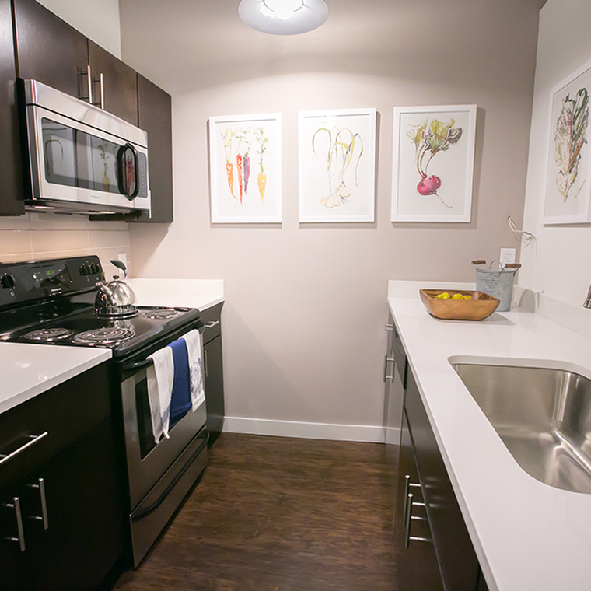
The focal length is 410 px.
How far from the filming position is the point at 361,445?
2.50 meters

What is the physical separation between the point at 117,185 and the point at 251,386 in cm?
141

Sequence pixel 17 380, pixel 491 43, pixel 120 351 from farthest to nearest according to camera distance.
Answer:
pixel 491 43 > pixel 120 351 > pixel 17 380

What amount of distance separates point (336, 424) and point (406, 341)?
1349 millimetres

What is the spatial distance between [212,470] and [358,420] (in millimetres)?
920

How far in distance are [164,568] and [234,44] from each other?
103 inches

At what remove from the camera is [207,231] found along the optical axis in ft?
8.24

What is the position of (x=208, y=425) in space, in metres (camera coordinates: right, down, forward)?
(-0.50, 0.74, 2.32)

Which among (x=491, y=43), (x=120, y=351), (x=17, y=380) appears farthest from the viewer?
(x=491, y=43)

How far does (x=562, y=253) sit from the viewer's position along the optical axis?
5.85 feet

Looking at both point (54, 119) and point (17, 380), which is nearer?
point (17, 380)

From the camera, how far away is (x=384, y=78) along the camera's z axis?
2246 mm

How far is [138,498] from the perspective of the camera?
1.54 m

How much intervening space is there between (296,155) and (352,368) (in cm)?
131

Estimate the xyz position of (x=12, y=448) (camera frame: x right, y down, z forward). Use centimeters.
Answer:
(-70, 38, 101)

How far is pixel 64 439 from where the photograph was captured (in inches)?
47.2

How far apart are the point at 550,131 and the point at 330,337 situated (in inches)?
60.4

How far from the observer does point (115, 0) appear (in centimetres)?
237

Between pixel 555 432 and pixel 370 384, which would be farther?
pixel 370 384

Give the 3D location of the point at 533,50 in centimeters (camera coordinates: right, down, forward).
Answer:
(123, -126, 211)

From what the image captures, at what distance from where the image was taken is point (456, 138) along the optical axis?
7.27 feet

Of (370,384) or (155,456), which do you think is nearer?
(155,456)

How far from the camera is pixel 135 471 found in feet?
4.95
